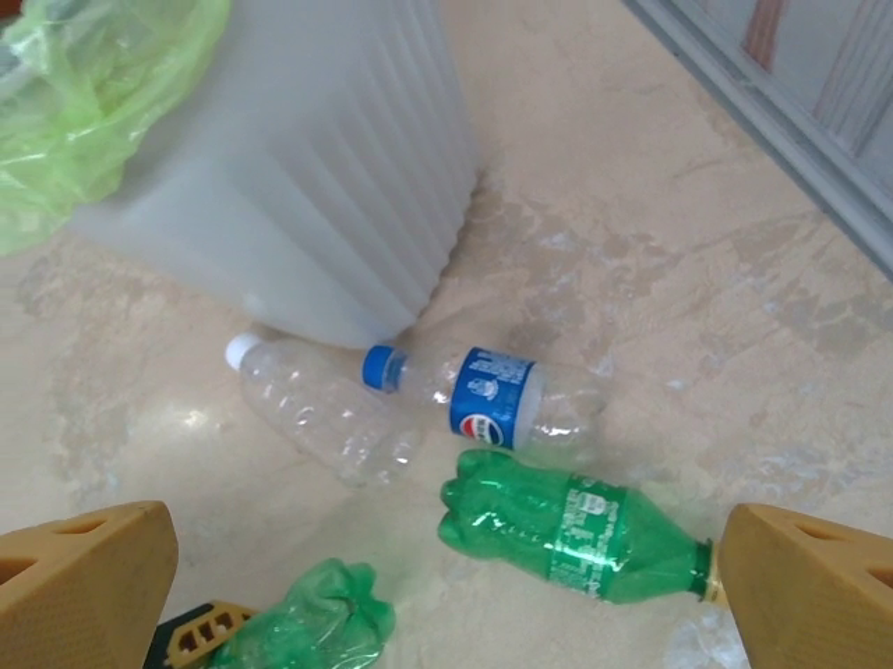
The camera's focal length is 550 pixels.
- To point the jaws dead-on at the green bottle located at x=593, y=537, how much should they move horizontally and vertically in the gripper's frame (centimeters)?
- Right 7.4 cm, down 14.5 cm
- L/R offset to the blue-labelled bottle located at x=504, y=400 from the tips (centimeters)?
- Right 3.2 cm
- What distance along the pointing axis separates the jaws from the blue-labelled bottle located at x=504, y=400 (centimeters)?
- 19.9 cm
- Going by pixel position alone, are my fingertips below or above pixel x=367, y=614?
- Above
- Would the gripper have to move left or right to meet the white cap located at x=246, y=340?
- Left
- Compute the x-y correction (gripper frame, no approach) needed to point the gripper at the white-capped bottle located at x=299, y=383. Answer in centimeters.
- Left 10.5 cm, down 13.5 cm
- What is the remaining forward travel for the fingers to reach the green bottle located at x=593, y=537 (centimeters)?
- 13.2 cm
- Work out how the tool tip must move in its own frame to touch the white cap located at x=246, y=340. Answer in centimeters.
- Left 15.2 cm, down 11.9 cm, forward 29.4 cm
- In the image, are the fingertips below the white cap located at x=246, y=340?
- Yes
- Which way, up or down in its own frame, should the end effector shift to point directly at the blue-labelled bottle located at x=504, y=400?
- Down
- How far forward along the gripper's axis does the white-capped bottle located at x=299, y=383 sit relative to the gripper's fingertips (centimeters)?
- 25.9 cm
